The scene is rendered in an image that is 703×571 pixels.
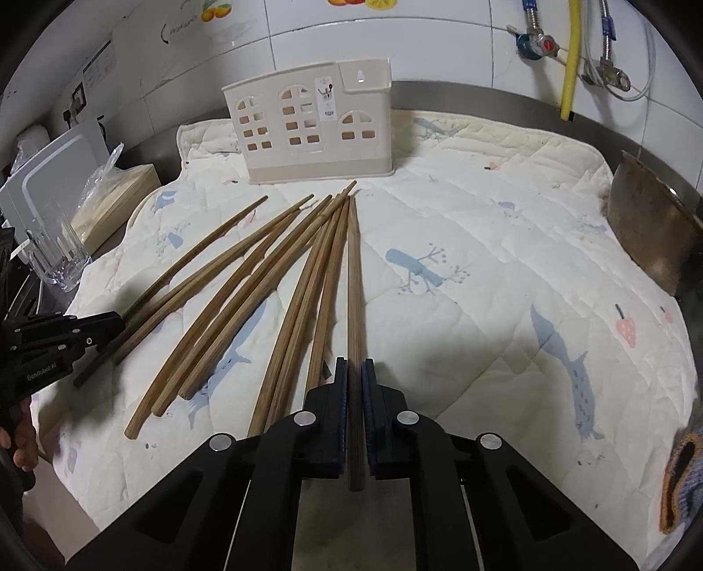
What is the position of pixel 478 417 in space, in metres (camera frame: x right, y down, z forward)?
(0.061, 0.057, 0.111)

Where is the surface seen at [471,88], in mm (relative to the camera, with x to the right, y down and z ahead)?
(168, -292, 264)

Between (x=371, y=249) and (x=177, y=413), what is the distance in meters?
0.173

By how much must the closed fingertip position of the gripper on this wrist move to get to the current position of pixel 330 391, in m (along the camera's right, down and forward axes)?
(-0.008, -0.003, -0.034)

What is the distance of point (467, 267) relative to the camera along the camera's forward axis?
0.586 ft

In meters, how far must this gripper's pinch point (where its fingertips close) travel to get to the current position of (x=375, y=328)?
0.033

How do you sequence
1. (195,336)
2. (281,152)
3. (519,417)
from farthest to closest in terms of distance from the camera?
(281,152) > (195,336) > (519,417)

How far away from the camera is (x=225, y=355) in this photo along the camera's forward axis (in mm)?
148

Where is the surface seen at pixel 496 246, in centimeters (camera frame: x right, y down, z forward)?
(11.6, -4.2, 19.2)

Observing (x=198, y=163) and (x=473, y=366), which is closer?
(x=473, y=366)

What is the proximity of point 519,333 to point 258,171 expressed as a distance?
0.336 meters

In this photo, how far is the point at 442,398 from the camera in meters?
0.121

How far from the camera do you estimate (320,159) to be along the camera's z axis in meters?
0.284

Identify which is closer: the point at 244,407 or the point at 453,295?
the point at 244,407

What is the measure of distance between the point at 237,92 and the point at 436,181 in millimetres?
256

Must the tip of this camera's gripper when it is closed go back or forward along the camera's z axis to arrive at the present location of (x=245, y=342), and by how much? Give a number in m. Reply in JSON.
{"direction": "forward", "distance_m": 0.025}

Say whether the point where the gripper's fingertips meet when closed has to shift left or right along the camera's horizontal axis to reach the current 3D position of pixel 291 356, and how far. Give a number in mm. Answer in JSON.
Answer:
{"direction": "left", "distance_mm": 32}

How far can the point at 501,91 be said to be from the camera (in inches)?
9.94

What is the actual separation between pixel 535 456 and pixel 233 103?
409mm

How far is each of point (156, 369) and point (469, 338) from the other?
201 millimetres

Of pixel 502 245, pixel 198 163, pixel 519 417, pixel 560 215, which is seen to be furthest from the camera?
pixel 198 163

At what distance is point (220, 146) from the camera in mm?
370

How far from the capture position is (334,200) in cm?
24.7

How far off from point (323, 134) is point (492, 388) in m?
0.285

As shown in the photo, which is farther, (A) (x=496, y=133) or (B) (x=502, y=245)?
(A) (x=496, y=133)

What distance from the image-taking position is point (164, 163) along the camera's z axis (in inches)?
17.01

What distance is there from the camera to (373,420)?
0.078m
